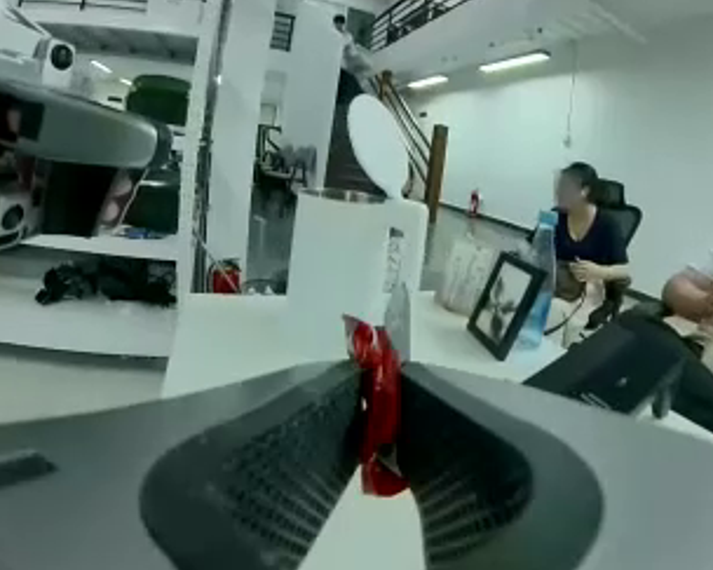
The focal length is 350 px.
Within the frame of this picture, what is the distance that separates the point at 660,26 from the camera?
2.13 meters

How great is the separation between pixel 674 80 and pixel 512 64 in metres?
1.99

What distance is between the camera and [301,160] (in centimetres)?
394.8

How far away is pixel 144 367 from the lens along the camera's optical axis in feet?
5.00

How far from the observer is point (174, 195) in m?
1.40

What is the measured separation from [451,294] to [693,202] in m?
3.36

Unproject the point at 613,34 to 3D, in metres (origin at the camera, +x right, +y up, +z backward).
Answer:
(2.830, 2.607, -2.618)

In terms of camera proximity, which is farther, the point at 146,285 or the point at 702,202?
the point at 702,202

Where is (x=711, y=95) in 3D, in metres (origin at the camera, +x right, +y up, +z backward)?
(3.178, 1.490, -1.933)

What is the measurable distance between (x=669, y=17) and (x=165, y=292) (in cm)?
473.2

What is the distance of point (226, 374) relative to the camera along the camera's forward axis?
44.1 centimetres

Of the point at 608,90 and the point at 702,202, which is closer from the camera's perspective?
the point at 702,202

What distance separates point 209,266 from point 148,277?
376mm

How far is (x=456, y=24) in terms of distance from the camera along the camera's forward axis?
341.1 centimetres

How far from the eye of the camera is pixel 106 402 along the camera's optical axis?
4.294 ft

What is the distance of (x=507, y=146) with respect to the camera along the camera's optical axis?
14.434ft

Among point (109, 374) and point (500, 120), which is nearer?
point (109, 374)
